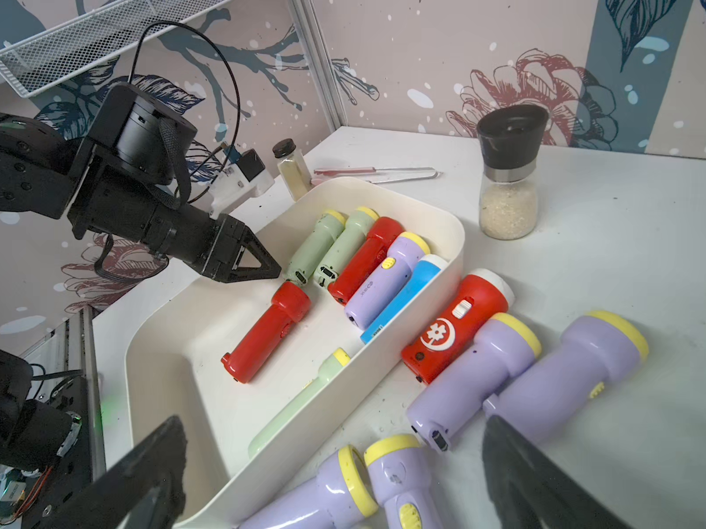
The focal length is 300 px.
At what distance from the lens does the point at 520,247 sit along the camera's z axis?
1.193 ft

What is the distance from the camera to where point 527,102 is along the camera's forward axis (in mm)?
495

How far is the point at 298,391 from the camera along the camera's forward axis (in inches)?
12.72

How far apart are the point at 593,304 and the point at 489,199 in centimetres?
13.9

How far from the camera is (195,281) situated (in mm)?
384

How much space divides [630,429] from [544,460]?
225 millimetres

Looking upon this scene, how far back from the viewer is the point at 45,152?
216 mm

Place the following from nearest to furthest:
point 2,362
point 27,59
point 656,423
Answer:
point 656,423 → point 2,362 → point 27,59

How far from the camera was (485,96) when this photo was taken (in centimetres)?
53.5

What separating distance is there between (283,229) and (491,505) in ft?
1.20

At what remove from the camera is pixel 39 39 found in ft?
1.32

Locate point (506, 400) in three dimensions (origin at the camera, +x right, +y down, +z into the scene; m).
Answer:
(0.116, 0.097, 0.235)

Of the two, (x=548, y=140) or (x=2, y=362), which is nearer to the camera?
(x=2, y=362)

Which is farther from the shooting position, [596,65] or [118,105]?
[596,65]

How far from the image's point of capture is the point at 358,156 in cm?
64.5

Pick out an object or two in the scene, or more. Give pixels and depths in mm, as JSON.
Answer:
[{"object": "cream-white storage box", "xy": [454, 229], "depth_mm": 316}]

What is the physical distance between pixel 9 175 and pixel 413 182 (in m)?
0.48

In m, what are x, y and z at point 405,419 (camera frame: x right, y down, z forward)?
(0.047, 0.131, 0.275)
